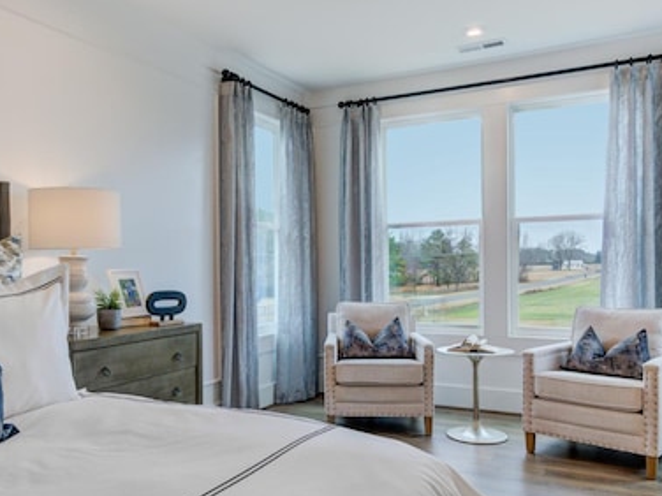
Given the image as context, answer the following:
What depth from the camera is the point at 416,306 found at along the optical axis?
5230 mm

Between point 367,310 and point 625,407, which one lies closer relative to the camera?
point 625,407

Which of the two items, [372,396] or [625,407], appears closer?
[625,407]

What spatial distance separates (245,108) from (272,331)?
5.89 ft

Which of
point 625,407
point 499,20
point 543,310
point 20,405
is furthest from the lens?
point 543,310

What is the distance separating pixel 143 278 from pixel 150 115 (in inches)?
40.3

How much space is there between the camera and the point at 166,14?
3706mm

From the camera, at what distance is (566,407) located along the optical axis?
354 centimetres

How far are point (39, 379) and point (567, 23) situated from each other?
3.88 meters

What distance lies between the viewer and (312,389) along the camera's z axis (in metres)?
5.14

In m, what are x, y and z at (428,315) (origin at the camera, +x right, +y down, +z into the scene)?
(0.82, 0.58, 5.17)

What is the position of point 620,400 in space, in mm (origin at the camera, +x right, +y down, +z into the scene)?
(1569, 834, 3358)

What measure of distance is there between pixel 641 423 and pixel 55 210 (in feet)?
10.4

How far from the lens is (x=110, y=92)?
344 cm

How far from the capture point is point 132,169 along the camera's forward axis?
141 inches

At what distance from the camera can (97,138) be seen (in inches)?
132

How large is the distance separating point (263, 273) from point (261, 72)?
1.60 m

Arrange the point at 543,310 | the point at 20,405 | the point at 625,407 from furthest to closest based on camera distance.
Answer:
the point at 543,310
the point at 625,407
the point at 20,405

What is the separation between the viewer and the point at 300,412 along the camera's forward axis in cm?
467

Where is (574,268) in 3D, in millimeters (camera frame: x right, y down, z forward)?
(1836, 160, 4696)

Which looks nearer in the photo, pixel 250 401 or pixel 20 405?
pixel 20 405

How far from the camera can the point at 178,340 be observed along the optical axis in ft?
9.93

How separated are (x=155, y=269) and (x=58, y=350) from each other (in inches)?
76.9
